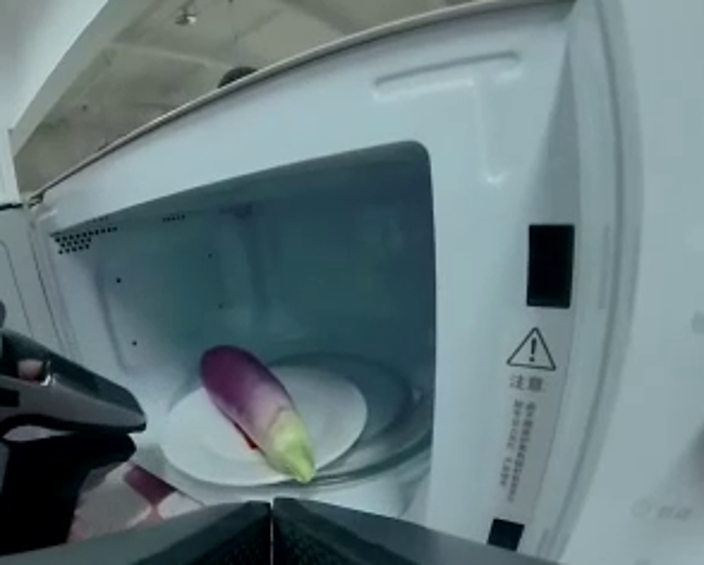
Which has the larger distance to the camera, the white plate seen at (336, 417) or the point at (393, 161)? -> The more distant is the white plate seen at (336, 417).
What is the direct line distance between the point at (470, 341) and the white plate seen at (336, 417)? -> The distance is about 183 mm.
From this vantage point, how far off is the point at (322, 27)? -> Close to 4337 mm.
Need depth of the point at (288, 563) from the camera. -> About 82 mm.
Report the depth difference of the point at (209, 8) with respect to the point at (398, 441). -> About 3069 mm further away.
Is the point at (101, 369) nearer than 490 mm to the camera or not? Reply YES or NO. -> YES
